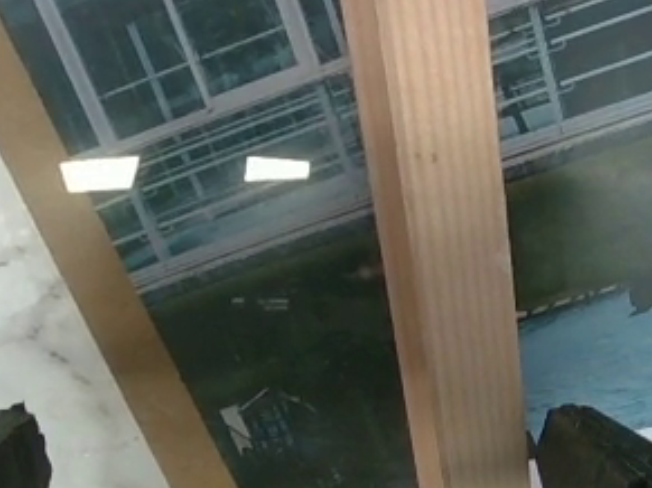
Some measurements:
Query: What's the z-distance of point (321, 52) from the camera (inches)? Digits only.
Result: 6
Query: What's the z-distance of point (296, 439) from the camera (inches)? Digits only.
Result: 7
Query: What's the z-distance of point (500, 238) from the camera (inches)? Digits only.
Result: 5
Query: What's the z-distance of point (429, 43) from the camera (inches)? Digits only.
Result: 5
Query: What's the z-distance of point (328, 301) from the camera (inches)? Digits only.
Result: 6
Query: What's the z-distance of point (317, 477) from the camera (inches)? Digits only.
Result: 7
